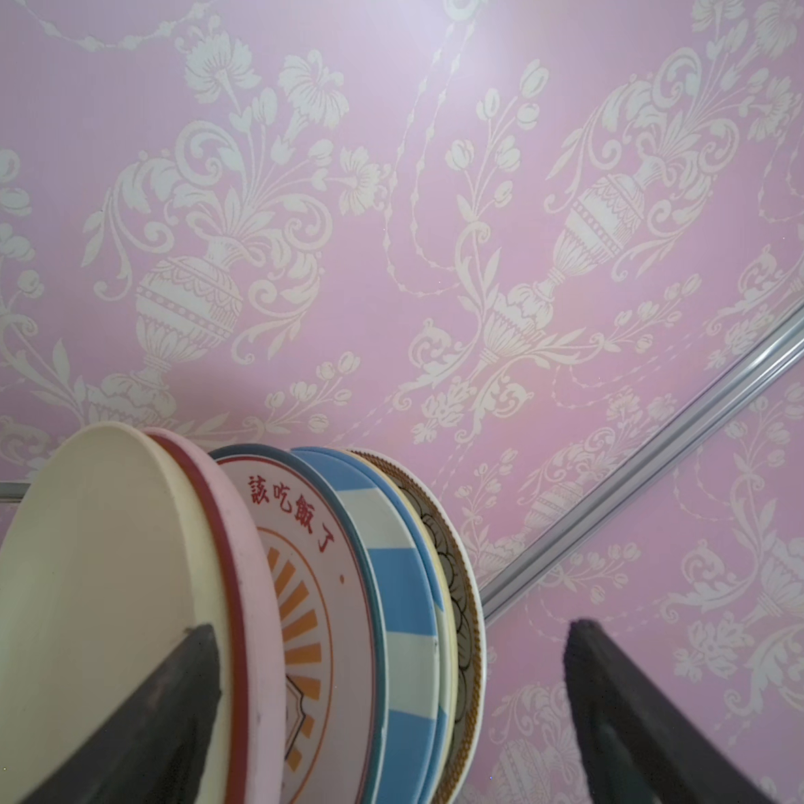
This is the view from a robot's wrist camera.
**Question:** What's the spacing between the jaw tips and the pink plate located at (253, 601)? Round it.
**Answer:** about 6 cm

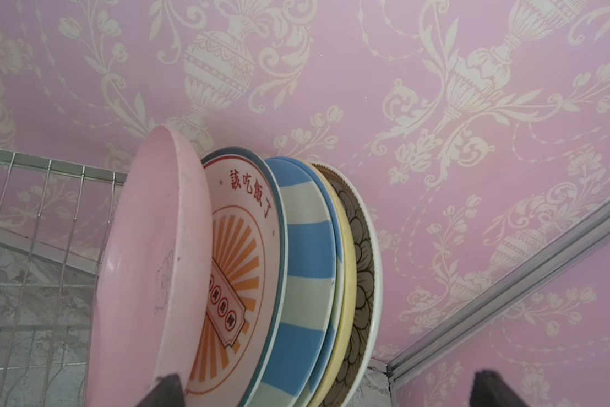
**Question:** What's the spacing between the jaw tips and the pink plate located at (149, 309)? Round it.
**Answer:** about 20 cm

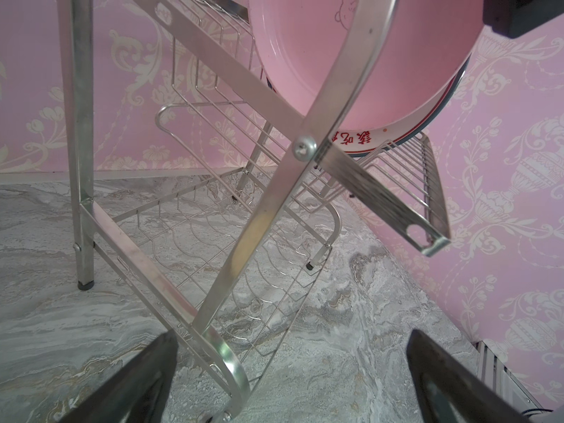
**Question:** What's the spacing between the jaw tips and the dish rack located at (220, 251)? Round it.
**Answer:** about 37 cm

